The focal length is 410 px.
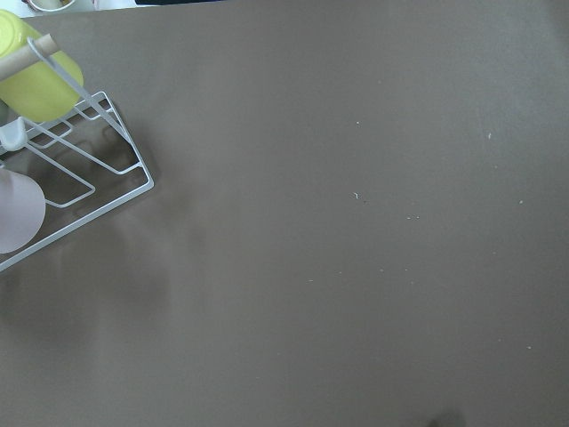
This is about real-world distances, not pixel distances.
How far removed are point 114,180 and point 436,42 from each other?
0.411 meters

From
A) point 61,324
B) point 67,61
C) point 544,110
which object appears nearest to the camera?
point 67,61

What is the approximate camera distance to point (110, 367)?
0.425m

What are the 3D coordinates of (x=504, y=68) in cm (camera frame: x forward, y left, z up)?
(48.3, -25.7, 17.3)

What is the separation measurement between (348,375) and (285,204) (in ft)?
0.620

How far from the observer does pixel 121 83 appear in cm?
50.2

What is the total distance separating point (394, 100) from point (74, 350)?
44.5 cm

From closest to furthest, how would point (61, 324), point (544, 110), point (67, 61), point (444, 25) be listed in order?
point (67, 61) < point (61, 324) < point (544, 110) < point (444, 25)

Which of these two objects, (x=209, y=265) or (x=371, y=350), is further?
(x=209, y=265)

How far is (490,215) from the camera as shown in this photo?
44.3 centimetres

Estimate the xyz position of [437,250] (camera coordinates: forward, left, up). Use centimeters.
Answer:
(43.7, -16.2, -3.6)

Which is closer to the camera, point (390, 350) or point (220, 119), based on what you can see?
point (390, 350)

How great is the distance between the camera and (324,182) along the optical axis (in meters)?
0.461

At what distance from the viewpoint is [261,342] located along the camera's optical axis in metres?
0.424

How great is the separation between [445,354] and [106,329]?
0.350 m

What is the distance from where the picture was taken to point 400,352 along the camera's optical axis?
41.5cm

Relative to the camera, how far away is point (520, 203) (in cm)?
44.5

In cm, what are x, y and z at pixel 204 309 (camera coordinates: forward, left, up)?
(43.5, 8.4, -9.8)

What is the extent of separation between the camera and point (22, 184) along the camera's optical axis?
361 mm

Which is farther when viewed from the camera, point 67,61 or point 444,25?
point 444,25

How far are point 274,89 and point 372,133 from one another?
128 millimetres

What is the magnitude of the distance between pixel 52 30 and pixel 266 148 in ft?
1.053

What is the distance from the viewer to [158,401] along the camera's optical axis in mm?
415
